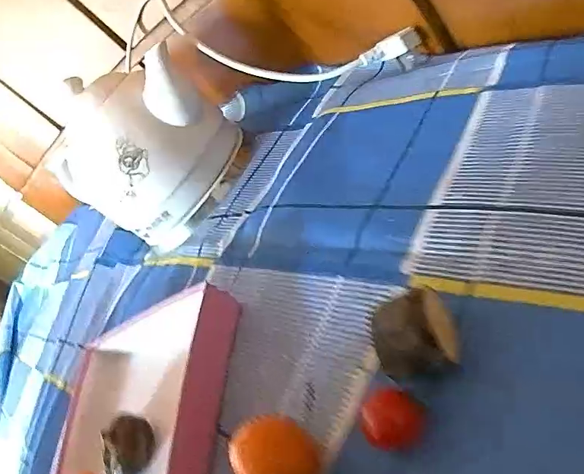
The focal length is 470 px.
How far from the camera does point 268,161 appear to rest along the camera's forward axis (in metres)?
0.431

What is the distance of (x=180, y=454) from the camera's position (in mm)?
226

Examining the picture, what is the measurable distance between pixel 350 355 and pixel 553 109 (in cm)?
18.5

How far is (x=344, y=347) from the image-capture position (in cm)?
23.0

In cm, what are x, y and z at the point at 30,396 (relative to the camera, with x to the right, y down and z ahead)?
(-42.1, 20.5, 61.9)

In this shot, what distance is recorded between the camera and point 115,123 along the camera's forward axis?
0.394 metres

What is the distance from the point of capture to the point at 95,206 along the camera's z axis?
0.456m

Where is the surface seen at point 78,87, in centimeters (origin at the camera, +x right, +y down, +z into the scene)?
(-21.1, -15.7, 41.0)

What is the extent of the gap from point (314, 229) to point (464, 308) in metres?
0.129

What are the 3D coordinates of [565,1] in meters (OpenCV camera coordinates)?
(0.181, -0.195, 0.278)

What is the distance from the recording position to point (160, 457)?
27.5cm

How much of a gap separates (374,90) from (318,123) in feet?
0.182

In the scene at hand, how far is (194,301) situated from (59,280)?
65.0 centimetres

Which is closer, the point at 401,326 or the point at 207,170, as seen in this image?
the point at 401,326

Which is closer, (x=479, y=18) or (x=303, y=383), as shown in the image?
(x=303, y=383)

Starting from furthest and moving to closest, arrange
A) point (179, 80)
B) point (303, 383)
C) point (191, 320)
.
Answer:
point (179, 80), point (191, 320), point (303, 383)

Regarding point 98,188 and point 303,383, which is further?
point 98,188

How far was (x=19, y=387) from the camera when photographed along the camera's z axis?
2.309 feet

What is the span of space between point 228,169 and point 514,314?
1.056 feet

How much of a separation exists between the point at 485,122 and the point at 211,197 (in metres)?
0.257

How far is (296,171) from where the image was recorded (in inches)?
14.52

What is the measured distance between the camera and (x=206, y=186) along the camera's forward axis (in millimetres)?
435

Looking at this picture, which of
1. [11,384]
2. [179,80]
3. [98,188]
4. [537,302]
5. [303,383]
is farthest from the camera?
[11,384]
